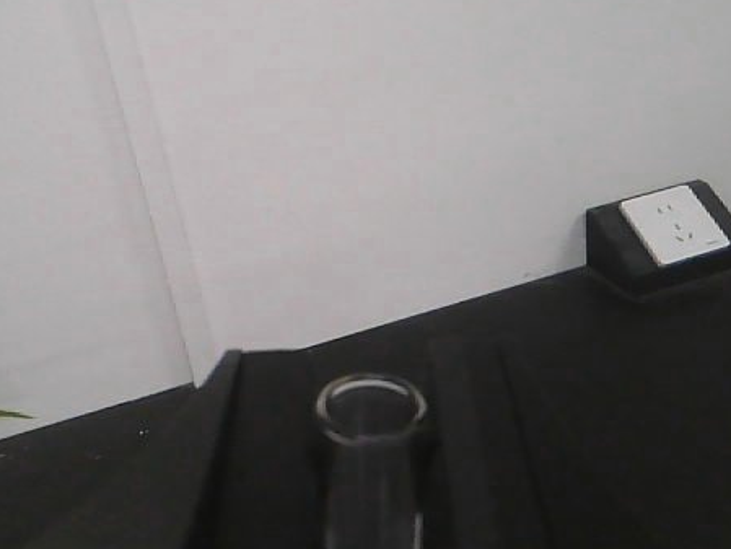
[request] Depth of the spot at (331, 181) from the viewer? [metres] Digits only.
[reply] 0.78
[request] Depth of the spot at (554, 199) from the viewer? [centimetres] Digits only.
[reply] 87
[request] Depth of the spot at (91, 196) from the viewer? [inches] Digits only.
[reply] 28
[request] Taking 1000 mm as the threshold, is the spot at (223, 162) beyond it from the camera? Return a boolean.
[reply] false
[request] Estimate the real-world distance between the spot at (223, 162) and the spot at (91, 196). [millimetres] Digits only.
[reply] 119
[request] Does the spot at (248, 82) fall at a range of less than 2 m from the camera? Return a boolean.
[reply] true
